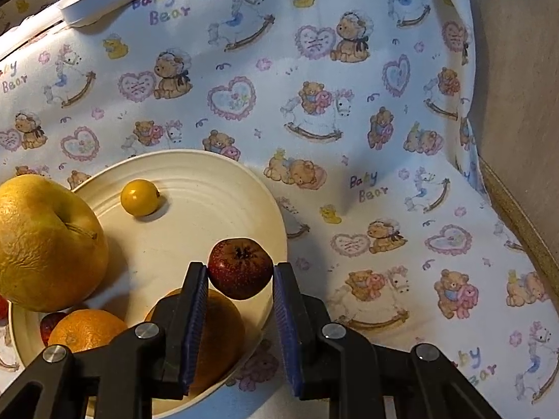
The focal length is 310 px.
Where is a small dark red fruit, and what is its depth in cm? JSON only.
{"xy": [239, 266], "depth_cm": 11.9}
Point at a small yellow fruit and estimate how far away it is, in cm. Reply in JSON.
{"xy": [140, 198], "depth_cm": 21.5}
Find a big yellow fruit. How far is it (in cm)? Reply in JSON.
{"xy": [41, 242], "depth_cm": 13.4}
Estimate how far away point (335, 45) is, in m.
0.194
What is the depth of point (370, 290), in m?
0.165
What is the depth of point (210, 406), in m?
0.129
